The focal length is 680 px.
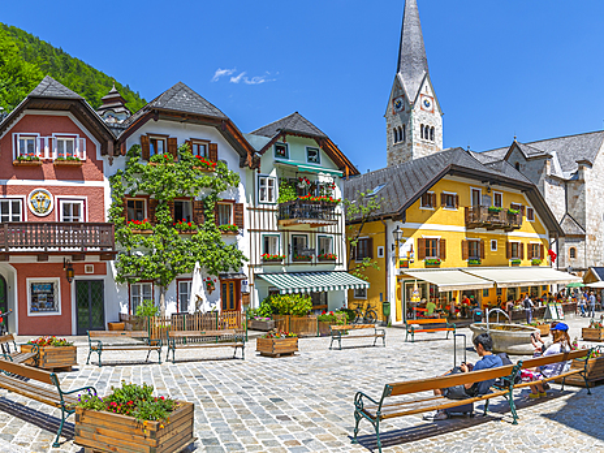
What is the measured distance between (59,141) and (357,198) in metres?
16.6

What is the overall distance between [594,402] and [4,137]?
795 inches

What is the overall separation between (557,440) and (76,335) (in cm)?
1907

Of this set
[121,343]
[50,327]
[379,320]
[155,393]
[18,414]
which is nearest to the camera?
[18,414]

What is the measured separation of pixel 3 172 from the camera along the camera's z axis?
76.7 feet

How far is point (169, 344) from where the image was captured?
1643cm

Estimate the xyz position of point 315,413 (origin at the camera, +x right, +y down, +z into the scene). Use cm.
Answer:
(19, 296, 1089)

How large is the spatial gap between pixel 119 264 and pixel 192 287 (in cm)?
285

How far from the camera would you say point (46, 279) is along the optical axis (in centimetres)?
2405

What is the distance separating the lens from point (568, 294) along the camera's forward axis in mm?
46195

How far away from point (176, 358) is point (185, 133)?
12770 mm

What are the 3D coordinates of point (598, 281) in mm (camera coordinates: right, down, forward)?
(15898, 3010, 39335)

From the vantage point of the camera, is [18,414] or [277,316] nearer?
[18,414]

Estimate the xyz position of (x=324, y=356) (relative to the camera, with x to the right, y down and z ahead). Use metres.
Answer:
(0.57, 3.54, 18.83)

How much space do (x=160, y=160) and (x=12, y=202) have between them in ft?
19.0

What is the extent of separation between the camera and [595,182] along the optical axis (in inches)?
2533

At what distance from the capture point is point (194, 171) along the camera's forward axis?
26535 millimetres

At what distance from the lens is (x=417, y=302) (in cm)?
3358

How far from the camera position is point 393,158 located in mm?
79179

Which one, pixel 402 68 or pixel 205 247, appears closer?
pixel 205 247

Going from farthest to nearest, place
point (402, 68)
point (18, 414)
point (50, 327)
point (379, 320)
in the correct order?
point (402, 68) → point (379, 320) → point (50, 327) → point (18, 414)

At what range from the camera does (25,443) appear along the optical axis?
843 cm

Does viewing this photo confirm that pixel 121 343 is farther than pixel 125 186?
No
